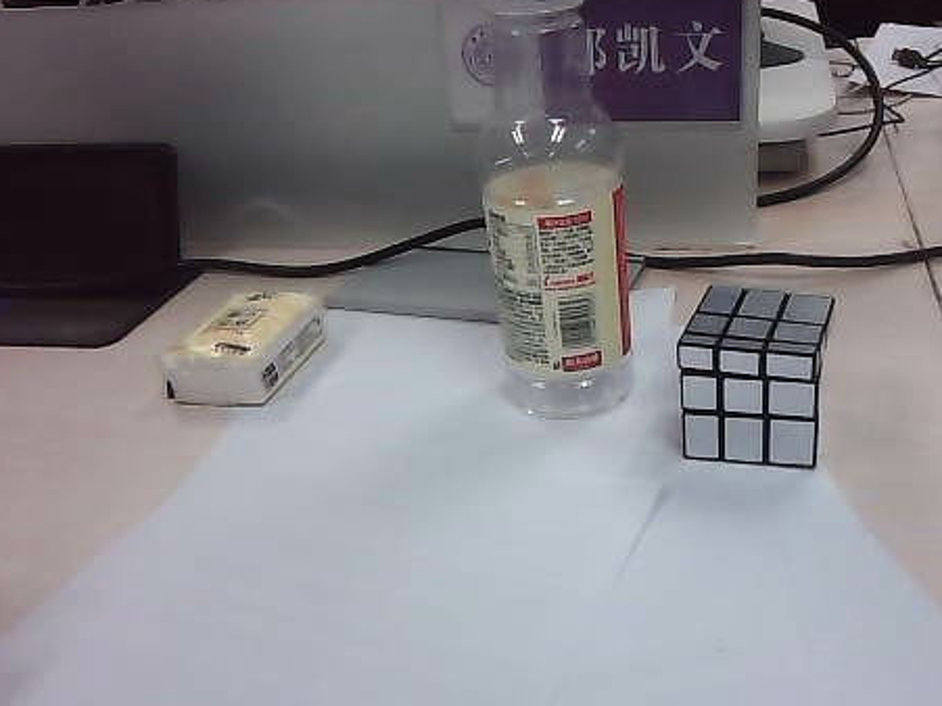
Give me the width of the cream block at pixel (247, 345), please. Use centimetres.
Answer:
7.1
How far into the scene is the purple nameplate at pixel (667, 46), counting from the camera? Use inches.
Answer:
21.8
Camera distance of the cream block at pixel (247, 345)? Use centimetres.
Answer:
48.4
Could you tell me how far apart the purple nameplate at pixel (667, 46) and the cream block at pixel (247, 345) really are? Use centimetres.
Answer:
29.0
